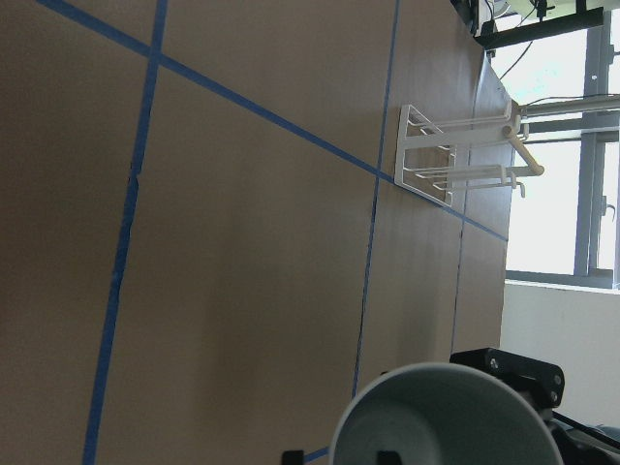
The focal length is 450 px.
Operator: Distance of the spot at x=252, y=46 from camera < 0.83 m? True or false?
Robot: True.
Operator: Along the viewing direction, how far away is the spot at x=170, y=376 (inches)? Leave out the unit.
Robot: 15.8
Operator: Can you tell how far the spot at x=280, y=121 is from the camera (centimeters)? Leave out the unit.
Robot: 50.2
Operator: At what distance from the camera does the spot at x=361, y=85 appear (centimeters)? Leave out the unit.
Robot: 63.8
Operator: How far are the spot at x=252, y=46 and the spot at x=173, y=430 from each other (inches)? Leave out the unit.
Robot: 15.0
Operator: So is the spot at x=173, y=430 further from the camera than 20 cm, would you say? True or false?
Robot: True.
